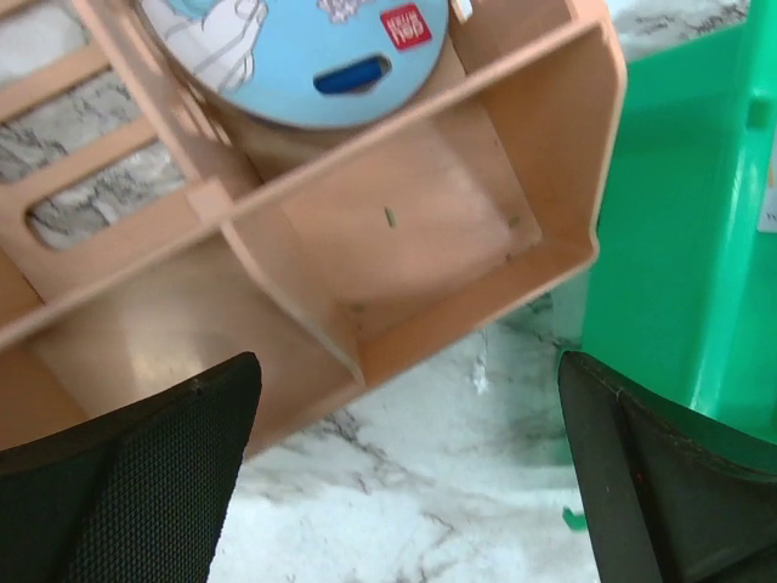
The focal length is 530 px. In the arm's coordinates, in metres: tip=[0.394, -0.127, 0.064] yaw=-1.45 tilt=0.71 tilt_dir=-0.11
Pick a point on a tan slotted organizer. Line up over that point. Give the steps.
Tan slotted organizer: pixel (334, 267)
Going straight down, the gripper lands at: (400, 346)
Gap right in the picture: about -0.019 m
Gap up in the picture: about 0.021 m
Picture right, in the arm's axes = (cos(yaw), sin(yaw)) = (cos(-1.45), sin(-1.45)) = (0.121, -0.993)
Picture up, in the arm's axes = (-sin(yaw), cos(yaw)) = (0.993, 0.121)
Move = gap right * picture right + gap up * picture up = -0.019 * (0.121, -0.993) + 0.021 * (0.993, 0.121) = (0.019, 0.021) m
Goal = tip + move = (0.394, -0.127) + (0.019, 0.021) = (0.413, -0.106) m
Distance to move = sqrt(0.019^2 + 0.021^2) = 0.028 m
Lined up to begin with (within 0.02 m)? 0.028 >= 0.02, so no
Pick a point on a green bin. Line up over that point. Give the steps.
Green bin: pixel (767, 300)
Going straight down, the gripper lands at: (400, 346)
Gap right in the picture: about 0.164 m
Gap up in the picture: about 0.002 m
Picture right, in the arm's axes = (cos(yaw), sin(yaw)) = (cos(-1.45), sin(-1.45)) = (0.121, -0.993)
Picture up, in the arm's axes = (-sin(yaw), cos(yaw)) = (0.993, 0.121)
Move = gap right * picture right + gap up * picture up = 0.164 * (0.121, -0.993) + 0.002 * (0.993, 0.121) = (0.022, -0.163) m
Goal = tip + move = (0.394, -0.127) + (0.022, -0.163) = (0.416, -0.290) m
Distance to move = sqrt(0.022^2 + (-0.163)^2) = 0.164 m
Lined up to begin with (within 0.02 m)? 0.164 >= 0.02, so no
